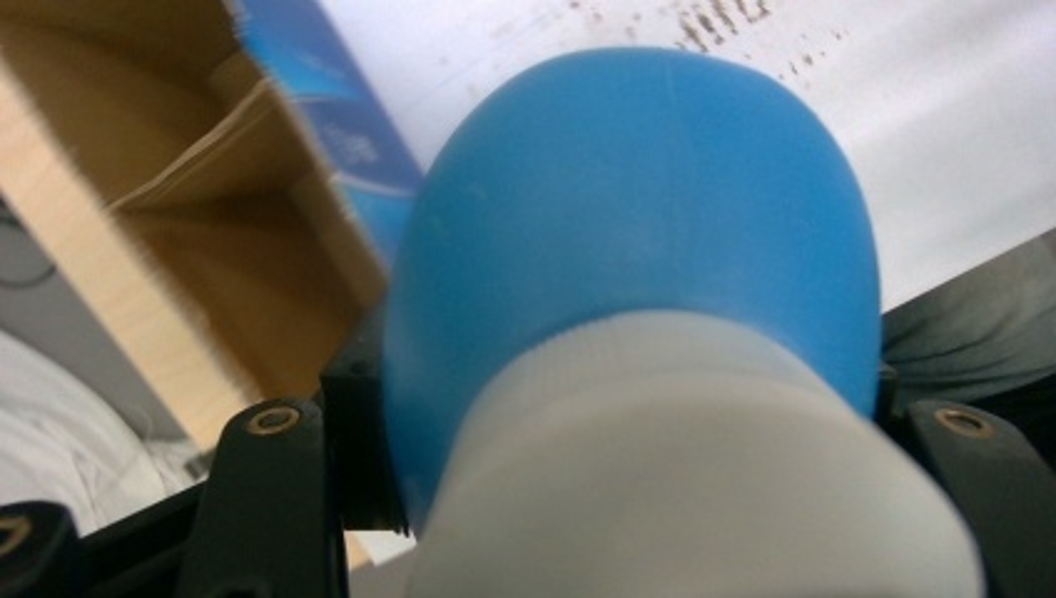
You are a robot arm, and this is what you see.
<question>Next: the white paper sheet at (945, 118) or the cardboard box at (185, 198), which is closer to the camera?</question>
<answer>The cardboard box.</answer>
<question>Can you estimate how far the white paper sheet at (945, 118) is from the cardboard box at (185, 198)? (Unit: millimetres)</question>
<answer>Roughly 464mm.</answer>
